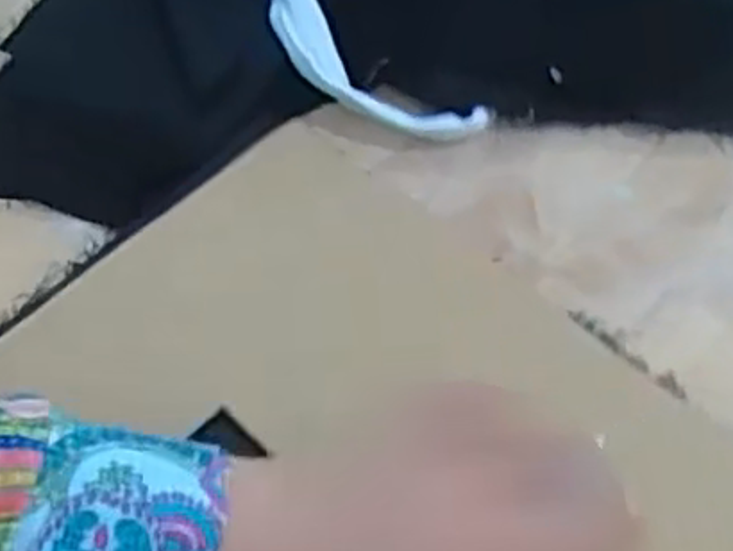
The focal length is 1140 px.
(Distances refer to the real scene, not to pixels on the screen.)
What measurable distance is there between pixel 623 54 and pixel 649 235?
0.323 ft

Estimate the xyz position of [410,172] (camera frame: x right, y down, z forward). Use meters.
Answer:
(0.022, -0.052, 0.561)

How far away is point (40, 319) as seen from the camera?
0.487 meters

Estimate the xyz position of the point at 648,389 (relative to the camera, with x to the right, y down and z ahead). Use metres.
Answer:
(0.117, 0.046, 0.479)

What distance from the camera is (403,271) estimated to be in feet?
1.630

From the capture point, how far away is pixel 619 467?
455 mm

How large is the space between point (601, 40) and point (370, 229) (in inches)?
6.68

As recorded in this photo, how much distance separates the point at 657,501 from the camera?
447 millimetres

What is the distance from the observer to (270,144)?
54.5cm

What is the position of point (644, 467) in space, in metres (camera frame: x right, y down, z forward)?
(0.108, 0.073, 0.455)

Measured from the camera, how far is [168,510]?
1.199 ft

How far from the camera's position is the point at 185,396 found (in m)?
0.461

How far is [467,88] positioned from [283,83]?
0.309ft

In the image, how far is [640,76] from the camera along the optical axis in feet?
1.879

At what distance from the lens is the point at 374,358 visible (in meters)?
0.473
